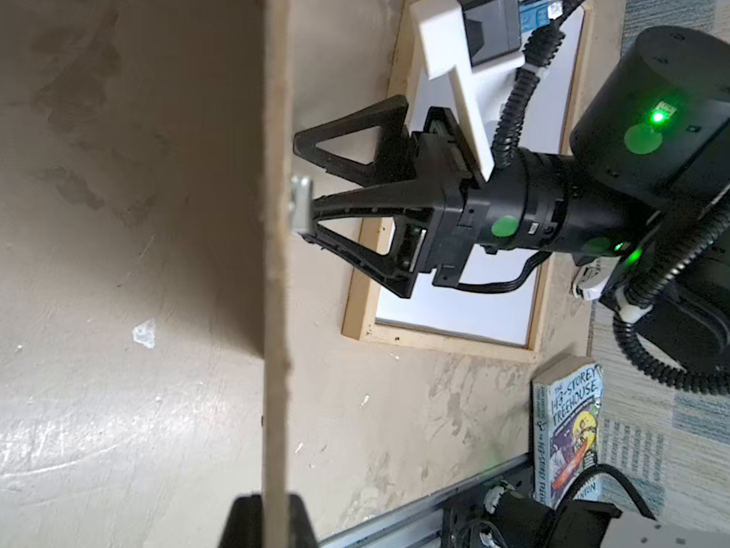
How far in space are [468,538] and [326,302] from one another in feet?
1.161

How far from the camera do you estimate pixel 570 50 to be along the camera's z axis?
2.239ft

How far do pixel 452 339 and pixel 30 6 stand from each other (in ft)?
1.441

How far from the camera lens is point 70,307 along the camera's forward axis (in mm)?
249

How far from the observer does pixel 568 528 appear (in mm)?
542

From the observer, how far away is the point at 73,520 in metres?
0.264

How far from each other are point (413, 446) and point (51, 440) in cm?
35.1

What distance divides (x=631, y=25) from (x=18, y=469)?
3.192 ft

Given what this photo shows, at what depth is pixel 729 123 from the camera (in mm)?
261

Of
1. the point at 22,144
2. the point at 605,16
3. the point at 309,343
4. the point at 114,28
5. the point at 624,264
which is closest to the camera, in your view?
the point at 22,144

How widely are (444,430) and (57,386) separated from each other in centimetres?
40.7

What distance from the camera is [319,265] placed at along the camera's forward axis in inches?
15.28

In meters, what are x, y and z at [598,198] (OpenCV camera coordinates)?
(0.130, -0.043, 0.314)

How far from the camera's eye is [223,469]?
0.340m

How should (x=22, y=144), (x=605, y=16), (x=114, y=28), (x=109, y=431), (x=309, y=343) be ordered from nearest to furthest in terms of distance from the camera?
1. (x=22, y=144)
2. (x=114, y=28)
3. (x=109, y=431)
4. (x=309, y=343)
5. (x=605, y=16)

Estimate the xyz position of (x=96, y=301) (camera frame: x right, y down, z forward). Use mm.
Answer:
(-156, 15, 259)

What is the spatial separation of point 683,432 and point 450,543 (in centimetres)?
42.7

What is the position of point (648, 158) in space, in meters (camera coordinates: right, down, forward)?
(0.139, -0.056, 0.279)

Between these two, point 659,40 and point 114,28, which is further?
point 659,40

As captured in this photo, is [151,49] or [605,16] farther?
[605,16]

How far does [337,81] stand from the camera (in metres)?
0.381

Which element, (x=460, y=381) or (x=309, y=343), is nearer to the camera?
(x=309, y=343)

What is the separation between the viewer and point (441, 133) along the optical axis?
0.315 meters
